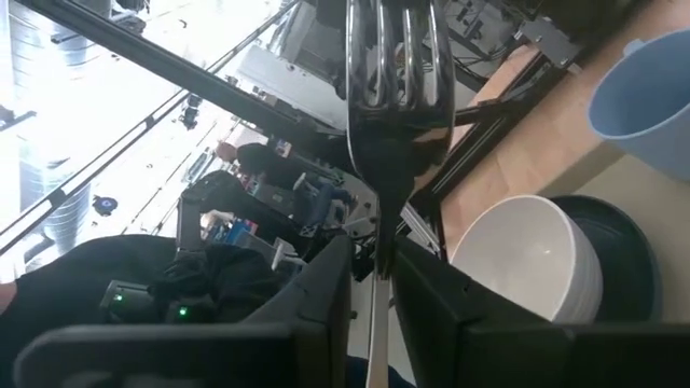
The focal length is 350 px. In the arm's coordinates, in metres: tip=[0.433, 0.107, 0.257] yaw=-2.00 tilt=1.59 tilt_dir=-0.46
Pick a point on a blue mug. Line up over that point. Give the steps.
Blue mug: at (640, 100)
Spot straight below the gripper: below the picture
Gap right in the picture ≈ 0.144 m
Gap up in the picture ≈ 0.195 m
Picture right, in the arm's axes = (cos(yaw), sin(yaw)) = (cos(-2.00), sin(-2.00)) = (-0.416, -0.909)
Picture up, in the arm's axes = (-sin(yaw), cos(yaw)) = (0.909, -0.416)
Move = gap right × picture right + gap up × picture up = 0.144 × (-0.416, -0.909) + 0.195 × (0.909, -0.416) = (0.117, -0.212) m
Goal = tip + move = (0.433, 0.107) + (0.117, -0.212) = (0.550, -0.105) m
Length of the move = √(0.117² + (-0.212)²) = 0.242 m
Lined up before the move (within 0.02 m)? 0.242 ≥ 0.02, so no
